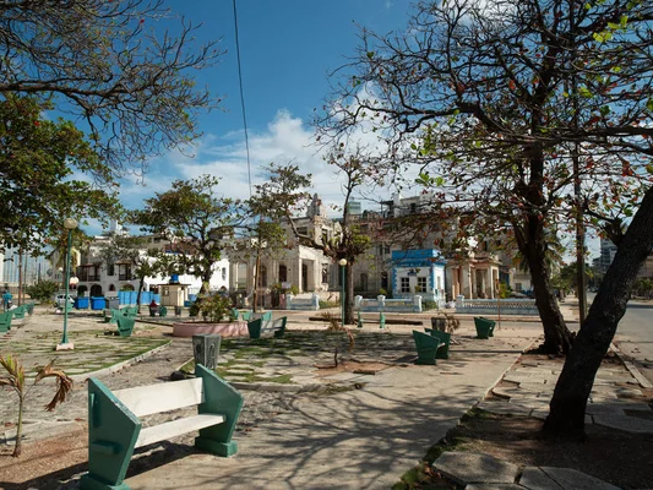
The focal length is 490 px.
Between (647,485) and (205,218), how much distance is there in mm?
17883

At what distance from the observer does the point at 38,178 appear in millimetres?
10864

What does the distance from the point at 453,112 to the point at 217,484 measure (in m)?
6.59

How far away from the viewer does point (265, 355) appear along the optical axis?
1162cm

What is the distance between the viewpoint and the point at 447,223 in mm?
10525

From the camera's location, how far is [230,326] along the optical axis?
17135mm

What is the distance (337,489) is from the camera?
12.3 feet

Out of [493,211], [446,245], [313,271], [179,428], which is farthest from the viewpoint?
[313,271]

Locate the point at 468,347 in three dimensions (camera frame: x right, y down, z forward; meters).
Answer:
(4.02, 2.90, 13.99)

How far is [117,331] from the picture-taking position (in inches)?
700

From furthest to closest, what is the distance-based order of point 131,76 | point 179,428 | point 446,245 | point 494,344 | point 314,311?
point 314,311
point 494,344
point 446,245
point 131,76
point 179,428

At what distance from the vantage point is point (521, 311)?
31.8 metres

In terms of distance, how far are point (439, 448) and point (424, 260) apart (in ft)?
117

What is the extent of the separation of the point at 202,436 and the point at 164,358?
7.51 meters

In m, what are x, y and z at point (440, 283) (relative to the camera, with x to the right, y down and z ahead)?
(9.68, 3.29, 41.96)

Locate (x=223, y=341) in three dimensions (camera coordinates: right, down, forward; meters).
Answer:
(-3.17, 2.97, 15.03)

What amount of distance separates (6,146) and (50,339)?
7.64 metres

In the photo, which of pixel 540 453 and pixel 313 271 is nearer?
pixel 540 453

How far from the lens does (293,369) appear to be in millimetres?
9595

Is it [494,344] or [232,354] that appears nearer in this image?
[232,354]

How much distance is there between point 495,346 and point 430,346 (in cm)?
519

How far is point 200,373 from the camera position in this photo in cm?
456

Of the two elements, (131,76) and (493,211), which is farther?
(493,211)
